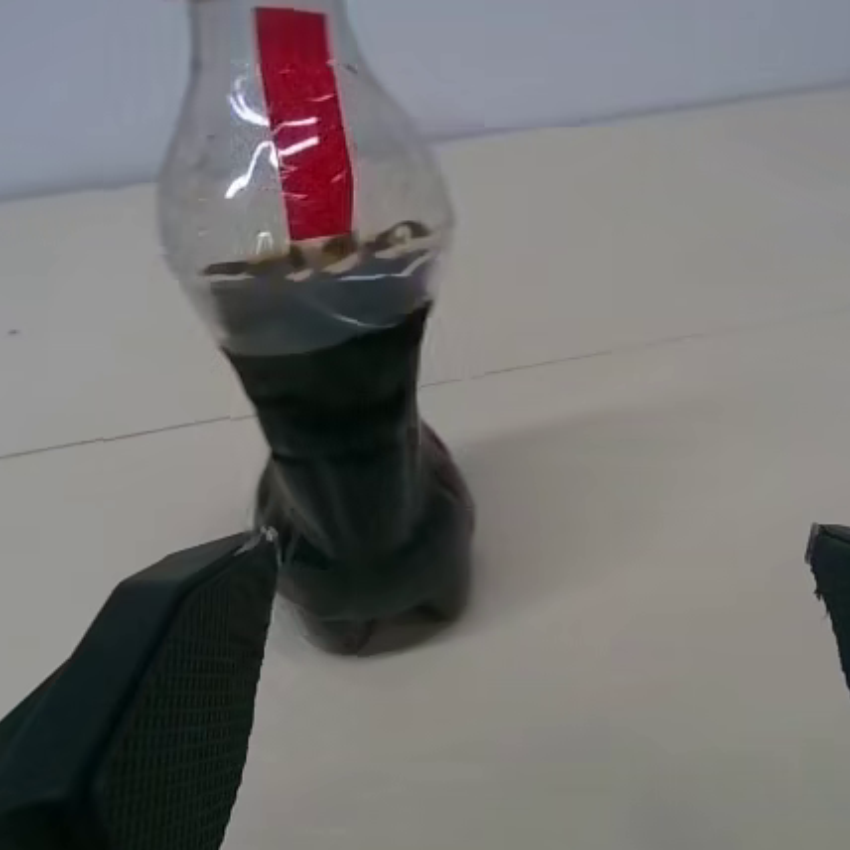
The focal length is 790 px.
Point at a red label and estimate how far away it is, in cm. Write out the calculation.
Pixel: (296, 64)
Edges: (271, 126), (342, 114)
Span in pixels = √((342 − 271)² + (126 − 114)²) = 72 px
True span ≈ 1.3 cm
Depth = focal length × true span ÷ span in pixels = 790 × 1.3 ÷ 72 = 14.3 cm
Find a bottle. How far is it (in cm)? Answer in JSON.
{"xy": [306, 217], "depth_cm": 14.3}
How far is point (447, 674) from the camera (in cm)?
19.0
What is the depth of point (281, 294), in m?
0.138
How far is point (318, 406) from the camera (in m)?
0.151
